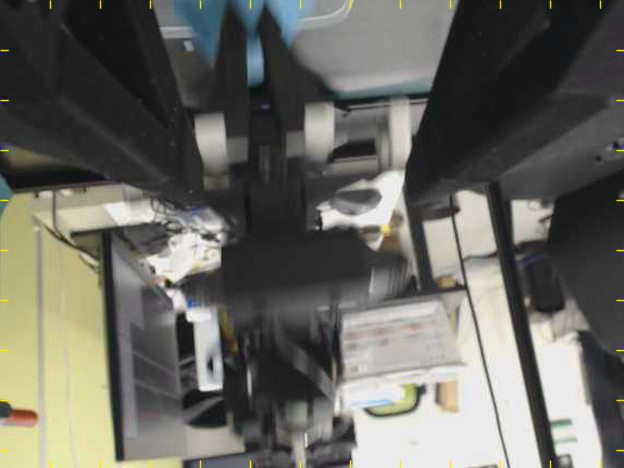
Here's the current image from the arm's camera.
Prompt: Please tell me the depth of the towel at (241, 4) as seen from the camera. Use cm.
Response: 37 centimeters

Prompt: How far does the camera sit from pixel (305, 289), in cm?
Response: 34 centimeters

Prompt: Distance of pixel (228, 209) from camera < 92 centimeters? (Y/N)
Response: Y

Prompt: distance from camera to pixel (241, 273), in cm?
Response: 34 centimeters

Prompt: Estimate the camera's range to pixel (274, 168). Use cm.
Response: 37 centimeters

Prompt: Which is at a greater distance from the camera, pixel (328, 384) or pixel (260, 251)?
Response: Pixel (328, 384)

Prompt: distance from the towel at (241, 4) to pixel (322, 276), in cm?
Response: 15 centimeters

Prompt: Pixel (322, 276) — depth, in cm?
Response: 34 centimeters

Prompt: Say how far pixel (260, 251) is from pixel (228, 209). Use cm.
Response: 5 centimeters

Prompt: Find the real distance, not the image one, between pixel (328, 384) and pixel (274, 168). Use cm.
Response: 13 centimeters

